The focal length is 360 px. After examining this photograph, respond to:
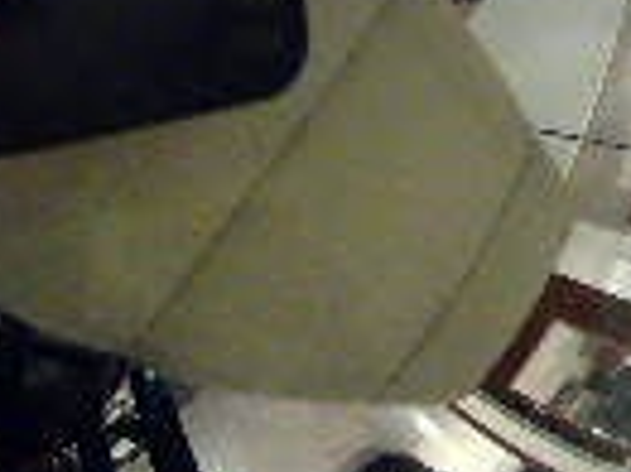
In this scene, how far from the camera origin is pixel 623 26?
1.976 m

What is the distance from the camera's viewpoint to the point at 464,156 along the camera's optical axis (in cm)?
67.2

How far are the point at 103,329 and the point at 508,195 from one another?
0.826 meters

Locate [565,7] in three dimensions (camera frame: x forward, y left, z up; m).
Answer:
(2.384, -2.353, 1.743)

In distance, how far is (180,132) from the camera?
15.45 inches

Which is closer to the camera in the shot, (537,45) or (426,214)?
(426,214)

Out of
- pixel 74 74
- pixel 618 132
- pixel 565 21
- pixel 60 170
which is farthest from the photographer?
pixel 565 21

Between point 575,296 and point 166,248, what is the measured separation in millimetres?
2261

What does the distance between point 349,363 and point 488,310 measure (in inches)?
17.97

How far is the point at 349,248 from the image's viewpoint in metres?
0.614

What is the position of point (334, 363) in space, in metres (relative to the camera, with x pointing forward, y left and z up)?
(0.743, -0.036, -0.250)

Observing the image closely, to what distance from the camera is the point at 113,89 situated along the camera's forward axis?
31.6 centimetres

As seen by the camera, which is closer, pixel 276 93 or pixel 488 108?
pixel 276 93

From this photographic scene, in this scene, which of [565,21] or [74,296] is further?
[565,21]

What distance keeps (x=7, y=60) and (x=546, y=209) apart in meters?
1.203

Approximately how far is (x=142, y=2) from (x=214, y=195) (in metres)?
0.246

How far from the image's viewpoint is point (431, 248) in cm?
73.1

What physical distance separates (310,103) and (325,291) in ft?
1.034

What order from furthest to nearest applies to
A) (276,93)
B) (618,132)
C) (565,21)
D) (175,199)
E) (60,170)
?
(565,21) > (618,132) > (175,199) > (60,170) > (276,93)

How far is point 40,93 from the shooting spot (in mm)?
285

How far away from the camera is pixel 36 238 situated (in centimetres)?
37.6

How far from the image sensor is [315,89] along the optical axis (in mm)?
449

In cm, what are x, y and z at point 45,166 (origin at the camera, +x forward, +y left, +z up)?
(33.8, 28.7, 4.3)
